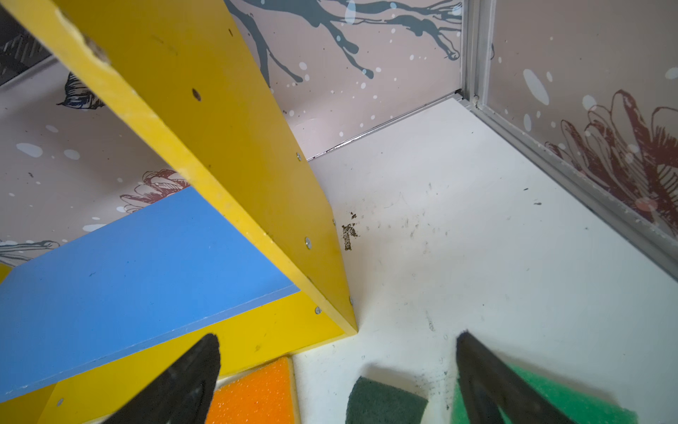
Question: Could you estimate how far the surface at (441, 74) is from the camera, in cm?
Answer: Approx. 50.4 cm.

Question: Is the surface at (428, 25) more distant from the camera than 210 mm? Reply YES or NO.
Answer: YES.

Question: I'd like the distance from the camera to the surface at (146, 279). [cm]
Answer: Approx. 25.2 cm.

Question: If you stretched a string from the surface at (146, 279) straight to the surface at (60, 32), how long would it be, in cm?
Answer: Approx. 25.0 cm.

